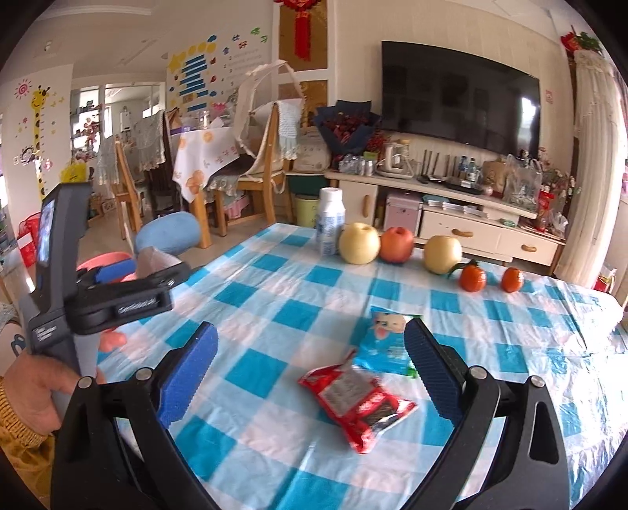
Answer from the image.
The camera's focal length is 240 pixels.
Q: ok so the red wrapper at 356,399 and pixel 128,240, which one is further away from the camera in this shot
A: pixel 128,240
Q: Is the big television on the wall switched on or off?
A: The television looks switched off, as its screen is dark.
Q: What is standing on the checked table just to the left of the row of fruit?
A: A white bottle with a label
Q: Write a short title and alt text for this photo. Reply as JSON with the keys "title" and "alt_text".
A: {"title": "Fruit and snacks on a checked tablecloth", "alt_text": "Gripper jaws with blue pads reach over a blue and white checked table holding fruit, a white bottle and two snack packets, with a living room behind."}
